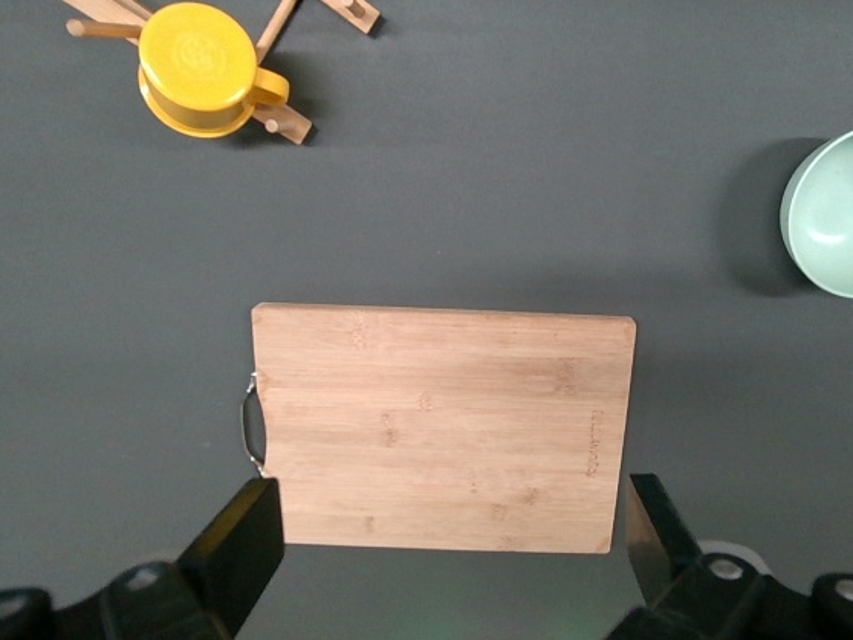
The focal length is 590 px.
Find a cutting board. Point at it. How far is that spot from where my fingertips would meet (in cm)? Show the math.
Where the fingertips would meet: pixel (456, 514), depth ≈ 16.4 cm
Cutting board: pixel (425, 428), depth ≈ 53.8 cm
Forward = object depth - fingertip depth = 53.8 - 16.4 = 37.4 cm
Right of the fingertips ≈ -5.1 cm
Down from the fingertips ≈ 6.3 cm
Distance = sqrt(forward^2 + right^2 + down^2) = sqrt(37.4^2 + (-5.1)^2 + 6.3^2) = 38.3 cm
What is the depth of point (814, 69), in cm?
47.0
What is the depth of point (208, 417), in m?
0.544
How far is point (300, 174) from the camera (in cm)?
48.8
